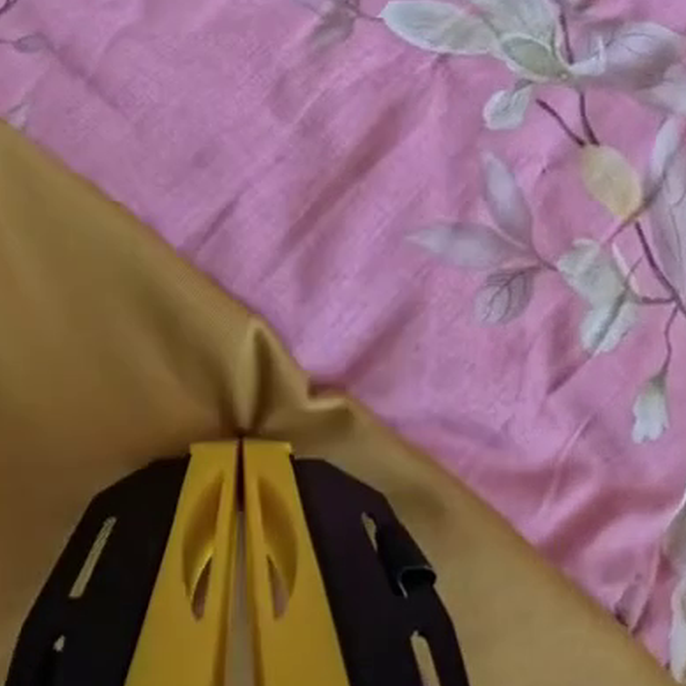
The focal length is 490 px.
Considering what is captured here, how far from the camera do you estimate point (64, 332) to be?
0.15 m

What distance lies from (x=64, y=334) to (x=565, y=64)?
0.27 meters

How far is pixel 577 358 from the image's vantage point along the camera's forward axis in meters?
0.20

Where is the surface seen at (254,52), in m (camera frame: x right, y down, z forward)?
(-0.032, -0.129, 0.200)

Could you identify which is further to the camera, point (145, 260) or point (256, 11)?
point (256, 11)

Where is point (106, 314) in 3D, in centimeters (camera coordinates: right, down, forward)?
(-8.1, -1.2, 15.9)

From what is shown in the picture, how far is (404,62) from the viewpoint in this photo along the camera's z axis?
21.3 centimetres

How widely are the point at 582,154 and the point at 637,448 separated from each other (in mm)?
135

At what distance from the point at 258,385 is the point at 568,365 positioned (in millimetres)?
130

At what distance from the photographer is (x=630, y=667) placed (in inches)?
6.89

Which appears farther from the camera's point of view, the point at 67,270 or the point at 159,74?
the point at 159,74

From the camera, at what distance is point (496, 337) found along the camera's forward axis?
0.652ft

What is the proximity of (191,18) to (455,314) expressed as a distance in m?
0.17

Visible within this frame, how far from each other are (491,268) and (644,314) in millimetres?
82

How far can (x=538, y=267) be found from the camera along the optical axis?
0.681 feet

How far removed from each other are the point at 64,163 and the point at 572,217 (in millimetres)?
215

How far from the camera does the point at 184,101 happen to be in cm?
18.9

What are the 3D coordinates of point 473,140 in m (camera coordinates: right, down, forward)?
(0.059, -0.089, 0.212)

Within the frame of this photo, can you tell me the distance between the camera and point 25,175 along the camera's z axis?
159 millimetres

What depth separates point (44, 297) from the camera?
0.509 feet

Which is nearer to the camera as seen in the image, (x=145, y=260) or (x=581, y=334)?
(x=145, y=260)
